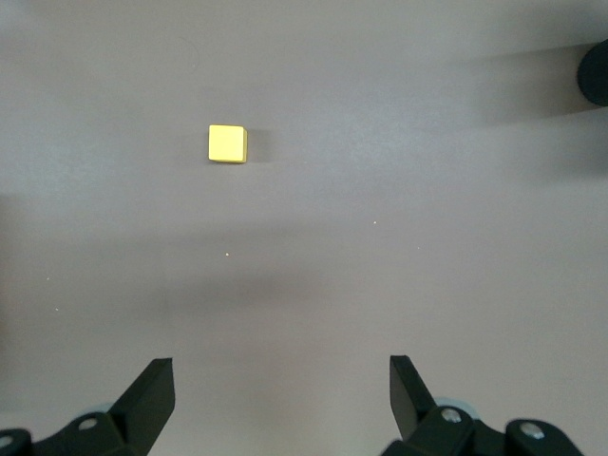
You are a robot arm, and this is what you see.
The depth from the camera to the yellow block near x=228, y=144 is 53.2 cm.
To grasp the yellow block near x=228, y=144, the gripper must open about 5.6 cm.
